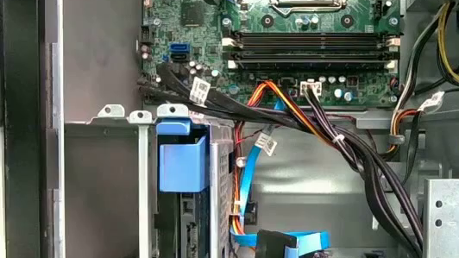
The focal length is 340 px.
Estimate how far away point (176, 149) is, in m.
0.186
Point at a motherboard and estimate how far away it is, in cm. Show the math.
Location: (296, 9)
Endpoints: (143, 20), (399, 20)
Size in pixels = 399 - 143 = 256 px
Actual size ≈ 24.3 cm
Distance = focal length × actual size / size in pixels = 340 × 24.3 / 256 = 32.3 cm
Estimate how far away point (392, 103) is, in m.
0.322
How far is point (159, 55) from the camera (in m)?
0.326
